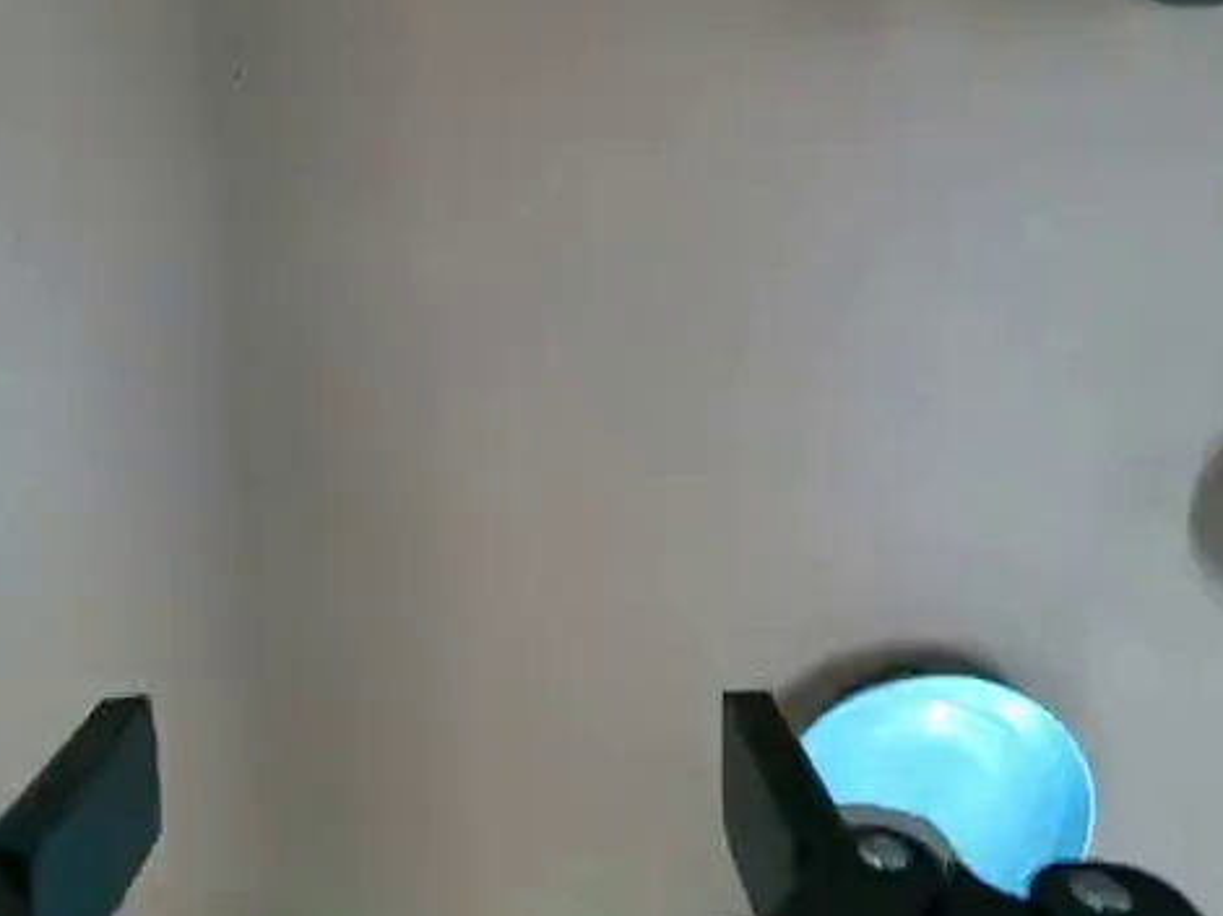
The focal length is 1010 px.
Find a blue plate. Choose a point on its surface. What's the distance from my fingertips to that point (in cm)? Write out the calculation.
Where the fingertips would meet: pixel (447, 703), depth ~ 15.6 cm
Blue plate: pixel (953, 750), depth ~ 61.0 cm
Forward = object depth - fingertip depth = 61.0 - 15.6 = 45.4 cm
Right of the fingertips ~ 28.3 cm
Down from the fingertips ~ 19.0 cm
Straight-line distance = sqrt(forward**2 + right**2 + down**2) = sqrt(45.4**2 + 28.3**2 + 19.0**2) = 56.8 cm
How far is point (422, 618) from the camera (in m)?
0.606
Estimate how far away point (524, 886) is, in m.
0.644
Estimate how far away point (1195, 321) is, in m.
0.554
